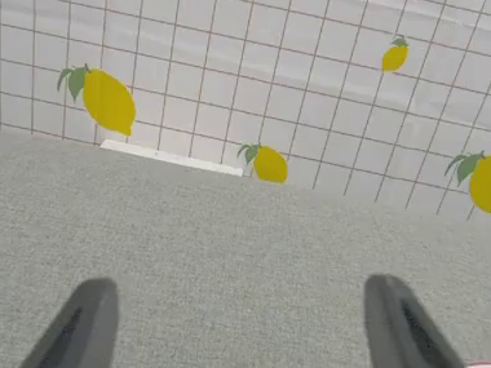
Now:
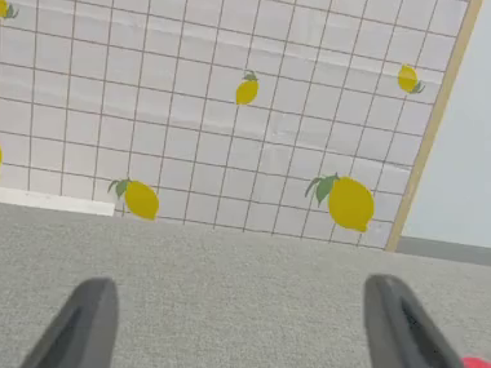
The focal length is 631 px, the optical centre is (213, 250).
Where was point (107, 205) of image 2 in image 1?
[235, 171]
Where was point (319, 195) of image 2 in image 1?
[461, 174]
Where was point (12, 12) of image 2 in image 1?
out of view
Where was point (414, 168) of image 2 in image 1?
out of view
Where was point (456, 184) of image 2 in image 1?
out of view
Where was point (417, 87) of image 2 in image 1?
out of view
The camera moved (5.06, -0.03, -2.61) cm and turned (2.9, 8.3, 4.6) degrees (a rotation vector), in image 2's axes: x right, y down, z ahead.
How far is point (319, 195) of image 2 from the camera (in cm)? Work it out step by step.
Match in image 1: (461, 174)
Lens distortion: small
Without the rotation = (461, 174) rotated by (-2.9, -8.3, -4.6) degrees = (354, 194)
Disparity in x = 354 - 319 = 35 px
Pixels from centre = 354 - 213 = 141 px
Depth = (focal length * move right - pixels from centre * move ahead) / disparity = (631 * 5.06 - 141 * (-2.61)) / 35 = (3192.86 - (-368.01)) / 35 = 3560.87 / 35 = 101.7 cm
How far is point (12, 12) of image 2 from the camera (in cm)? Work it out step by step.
Match in image 1: out of view, so can't triangulate
Estimated depth ≈ 84.7 cm
